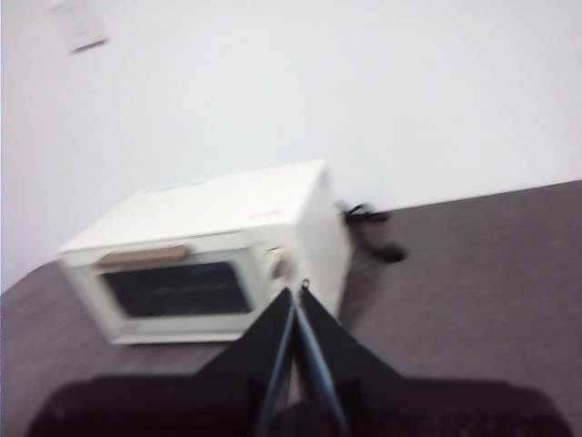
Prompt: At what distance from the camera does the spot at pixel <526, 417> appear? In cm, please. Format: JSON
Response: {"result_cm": 5.4}

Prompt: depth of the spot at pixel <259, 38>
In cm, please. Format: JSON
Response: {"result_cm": 77.6}

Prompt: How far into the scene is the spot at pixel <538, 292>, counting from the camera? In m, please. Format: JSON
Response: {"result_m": 0.555}

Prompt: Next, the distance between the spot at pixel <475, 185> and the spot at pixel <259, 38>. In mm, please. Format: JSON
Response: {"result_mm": 514}

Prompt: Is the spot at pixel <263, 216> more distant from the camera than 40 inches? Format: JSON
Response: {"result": false}

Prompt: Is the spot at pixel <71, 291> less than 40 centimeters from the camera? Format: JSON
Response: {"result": false}

